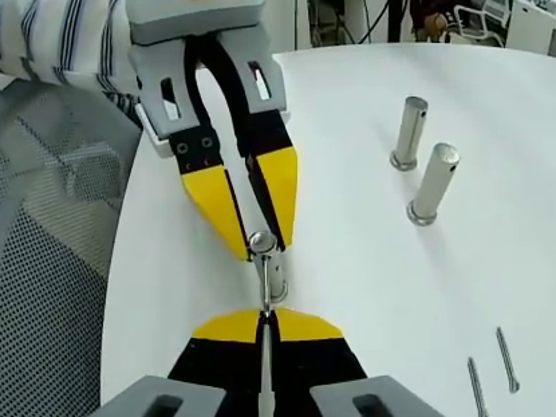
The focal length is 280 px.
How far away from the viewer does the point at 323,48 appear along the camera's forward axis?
42.2cm

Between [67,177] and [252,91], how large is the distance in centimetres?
21.4

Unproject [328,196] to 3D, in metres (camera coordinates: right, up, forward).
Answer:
(0.042, 0.009, 0.229)

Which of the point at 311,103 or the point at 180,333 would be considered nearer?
the point at 180,333

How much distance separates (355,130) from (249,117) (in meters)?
0.173

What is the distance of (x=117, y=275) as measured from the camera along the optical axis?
0.644 feet

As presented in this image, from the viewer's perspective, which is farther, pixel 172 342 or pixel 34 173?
pixel 34 173

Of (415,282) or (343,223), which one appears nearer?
(415,282)

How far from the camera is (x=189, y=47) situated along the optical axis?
13.9cm

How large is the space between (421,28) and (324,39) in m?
0.919

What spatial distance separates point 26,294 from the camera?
149 millimetres

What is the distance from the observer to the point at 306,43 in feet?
5.900

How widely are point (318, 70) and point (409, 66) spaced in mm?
149

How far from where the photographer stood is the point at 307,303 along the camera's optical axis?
0.176 metres

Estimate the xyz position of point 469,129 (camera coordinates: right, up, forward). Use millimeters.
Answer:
(226, 85, 267)

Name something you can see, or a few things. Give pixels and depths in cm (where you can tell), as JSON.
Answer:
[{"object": "metal pin", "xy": [267, 263], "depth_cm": 13.8}, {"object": "mesh office chair", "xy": [8, 258]}]

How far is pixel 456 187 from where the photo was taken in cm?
22.1

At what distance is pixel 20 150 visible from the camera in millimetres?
179
